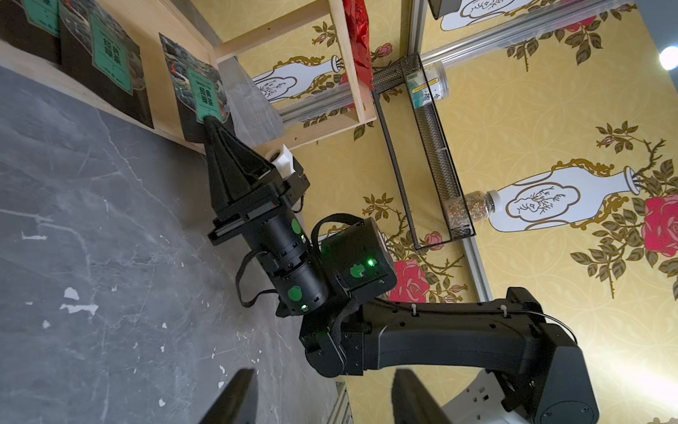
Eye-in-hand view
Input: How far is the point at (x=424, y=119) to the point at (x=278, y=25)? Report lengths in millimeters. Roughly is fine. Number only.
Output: 430
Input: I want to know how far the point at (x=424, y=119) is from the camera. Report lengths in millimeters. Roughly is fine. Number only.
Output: 733
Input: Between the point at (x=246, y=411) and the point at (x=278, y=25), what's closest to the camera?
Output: point at (x=246, y=411)
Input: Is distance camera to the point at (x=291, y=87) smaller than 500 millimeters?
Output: No.
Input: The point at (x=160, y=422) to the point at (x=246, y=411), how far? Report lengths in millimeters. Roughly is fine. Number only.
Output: 196
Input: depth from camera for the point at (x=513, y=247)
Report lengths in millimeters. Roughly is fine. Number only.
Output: 752
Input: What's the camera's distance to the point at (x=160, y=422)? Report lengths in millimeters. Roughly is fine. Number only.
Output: 214
